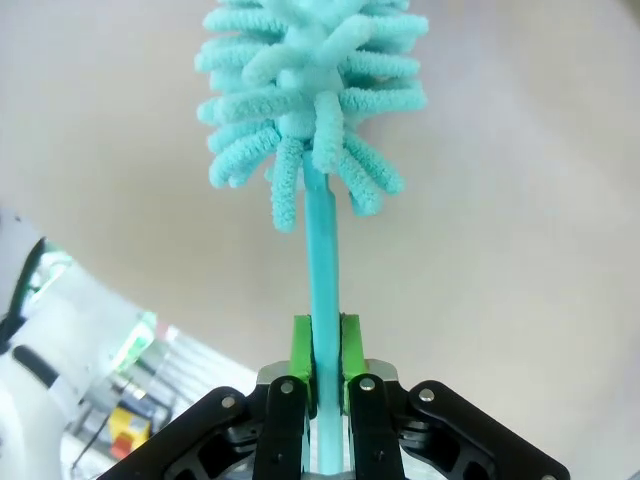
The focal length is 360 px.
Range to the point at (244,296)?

about 0.269 m

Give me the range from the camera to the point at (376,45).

about 0.116 m

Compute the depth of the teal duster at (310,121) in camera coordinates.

about 0.112 m

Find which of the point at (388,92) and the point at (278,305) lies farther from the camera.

the point at (278,305)

